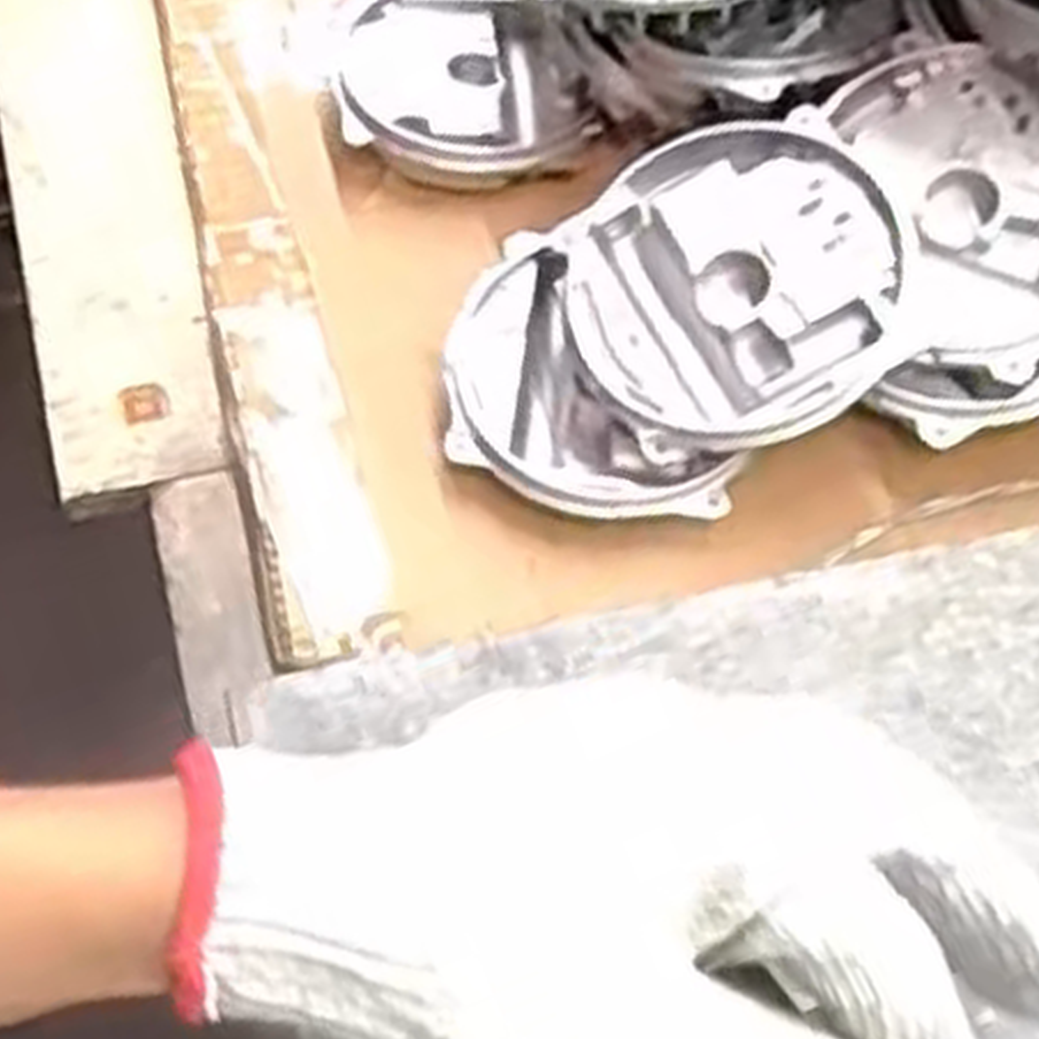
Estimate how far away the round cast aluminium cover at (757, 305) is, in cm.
54.3
